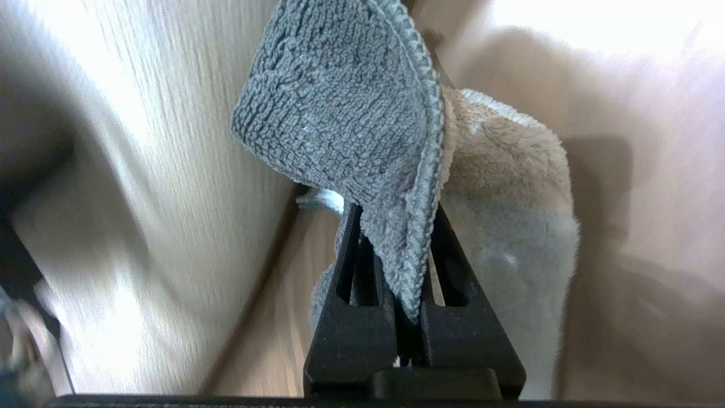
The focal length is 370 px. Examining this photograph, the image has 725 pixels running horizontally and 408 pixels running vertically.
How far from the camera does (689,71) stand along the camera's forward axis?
0.13 m

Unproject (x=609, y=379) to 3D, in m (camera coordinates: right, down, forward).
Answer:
(0.117, 0.083, 0.170)

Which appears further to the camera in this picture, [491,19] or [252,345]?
[252,345]

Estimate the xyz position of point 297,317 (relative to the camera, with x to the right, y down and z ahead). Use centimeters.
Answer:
(-5.0, 8.5, 27.9)

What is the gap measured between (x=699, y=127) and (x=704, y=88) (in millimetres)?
14

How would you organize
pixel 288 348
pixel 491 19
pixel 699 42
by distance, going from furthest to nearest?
pixel 288 348
pixel 491 19
pixel 699 42

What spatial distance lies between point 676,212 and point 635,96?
48 mm

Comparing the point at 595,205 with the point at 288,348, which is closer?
the point at 595,205

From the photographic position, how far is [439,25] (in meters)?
0.18

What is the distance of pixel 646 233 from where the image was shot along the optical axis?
149 mm

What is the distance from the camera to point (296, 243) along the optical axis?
262mm

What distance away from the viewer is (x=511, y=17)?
160 millimetres

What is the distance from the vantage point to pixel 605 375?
17.1 centimetres

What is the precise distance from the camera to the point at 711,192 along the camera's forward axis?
134mm

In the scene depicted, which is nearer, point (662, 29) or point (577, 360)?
point (662, 29)

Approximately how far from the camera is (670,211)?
0.467 ft

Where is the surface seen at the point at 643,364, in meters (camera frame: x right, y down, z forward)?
(0.125, 0.071, 0.160)

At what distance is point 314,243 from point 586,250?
15.9 cm

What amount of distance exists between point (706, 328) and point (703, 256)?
0.03 metres

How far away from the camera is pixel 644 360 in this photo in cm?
15.9

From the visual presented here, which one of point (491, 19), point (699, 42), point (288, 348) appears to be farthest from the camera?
point (288, 348)

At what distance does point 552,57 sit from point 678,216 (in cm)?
8.2

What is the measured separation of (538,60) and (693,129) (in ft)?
0.21
